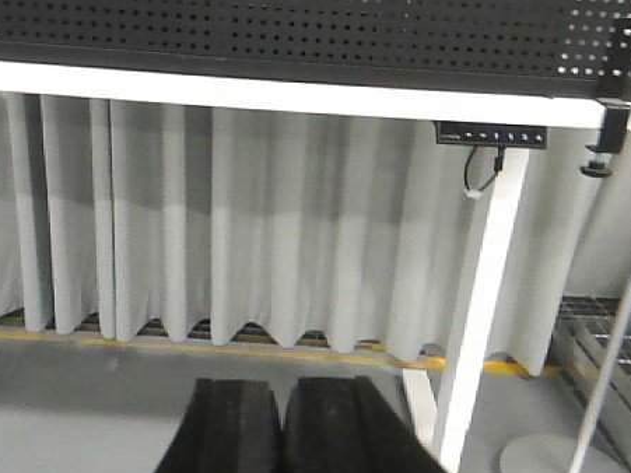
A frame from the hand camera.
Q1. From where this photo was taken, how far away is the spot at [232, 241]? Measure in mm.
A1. 1670 millimetres.

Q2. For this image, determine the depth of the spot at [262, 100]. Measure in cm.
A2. 80.8 centimetres.

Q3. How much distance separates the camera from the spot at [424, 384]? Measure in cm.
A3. 171.8 centimetres.

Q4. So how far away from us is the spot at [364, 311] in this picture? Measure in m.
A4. 1.794 metres.

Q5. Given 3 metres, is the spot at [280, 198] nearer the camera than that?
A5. Yes.

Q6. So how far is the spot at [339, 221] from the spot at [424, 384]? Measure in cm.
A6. 45.5 centimetres.

